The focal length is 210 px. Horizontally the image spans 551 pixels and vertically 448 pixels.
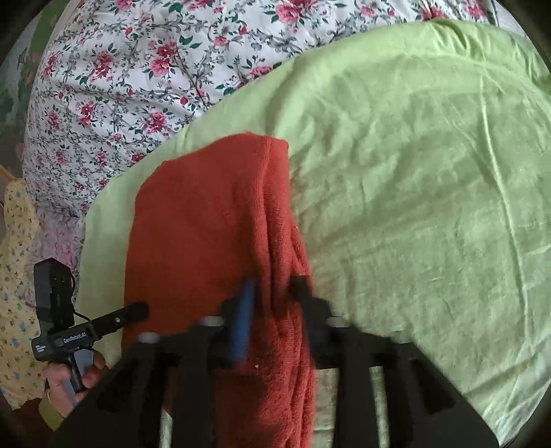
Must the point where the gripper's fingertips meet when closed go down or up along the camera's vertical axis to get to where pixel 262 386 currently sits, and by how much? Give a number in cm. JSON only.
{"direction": "down", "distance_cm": 5.5}

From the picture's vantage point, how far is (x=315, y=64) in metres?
0.169

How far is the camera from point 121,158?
321 mm

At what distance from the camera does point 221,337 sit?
0.247 ft

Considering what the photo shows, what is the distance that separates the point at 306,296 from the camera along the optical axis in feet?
0.317

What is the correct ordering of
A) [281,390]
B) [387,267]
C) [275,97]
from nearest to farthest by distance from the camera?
[281,390] → [387,267] → [275,97]

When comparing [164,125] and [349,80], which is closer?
[349,80]

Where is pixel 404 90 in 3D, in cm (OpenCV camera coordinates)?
(12.5, -13.0, 14.0)

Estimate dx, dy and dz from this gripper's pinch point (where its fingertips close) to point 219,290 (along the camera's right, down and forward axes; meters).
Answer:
(-0.037, 0.005, 0.004)

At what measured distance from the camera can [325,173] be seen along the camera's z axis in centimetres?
16.6

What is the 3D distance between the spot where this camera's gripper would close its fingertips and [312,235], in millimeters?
46

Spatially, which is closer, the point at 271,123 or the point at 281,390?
the point at 281,390

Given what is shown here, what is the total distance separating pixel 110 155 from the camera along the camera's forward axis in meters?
0.310

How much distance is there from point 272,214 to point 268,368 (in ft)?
0.312

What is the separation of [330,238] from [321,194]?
38 millimetres

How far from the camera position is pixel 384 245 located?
12.1 cm

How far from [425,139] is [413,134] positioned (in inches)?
0.46

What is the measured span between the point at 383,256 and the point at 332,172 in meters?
0.080

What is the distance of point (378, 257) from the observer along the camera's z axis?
12.0 centimetres

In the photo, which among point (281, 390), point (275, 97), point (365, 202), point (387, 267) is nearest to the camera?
point (281, 390)

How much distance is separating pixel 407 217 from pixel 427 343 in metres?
0.081

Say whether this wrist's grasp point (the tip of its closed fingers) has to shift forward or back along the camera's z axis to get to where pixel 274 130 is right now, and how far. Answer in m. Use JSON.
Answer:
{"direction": "forward", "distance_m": 0.072}

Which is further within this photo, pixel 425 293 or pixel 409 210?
pixel 409 210

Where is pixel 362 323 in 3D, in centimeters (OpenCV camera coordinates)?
(5.4, 5.8, 11.0)

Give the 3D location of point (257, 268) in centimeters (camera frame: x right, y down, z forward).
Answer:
(-0.9, 2.4, 12.3)

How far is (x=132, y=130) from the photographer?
0.897ft

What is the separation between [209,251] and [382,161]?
0.148 metres
